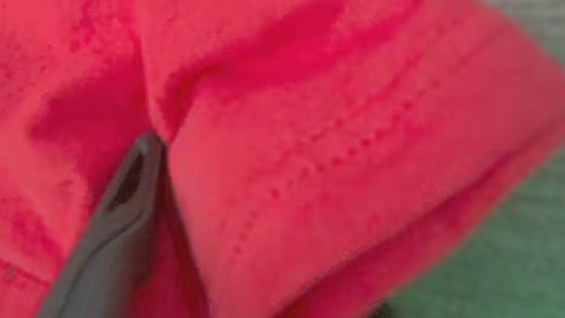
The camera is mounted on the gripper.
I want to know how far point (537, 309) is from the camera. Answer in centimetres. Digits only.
8.0
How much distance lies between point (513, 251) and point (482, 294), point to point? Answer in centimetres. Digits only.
0.9
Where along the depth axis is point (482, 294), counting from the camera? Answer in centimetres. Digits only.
8.3
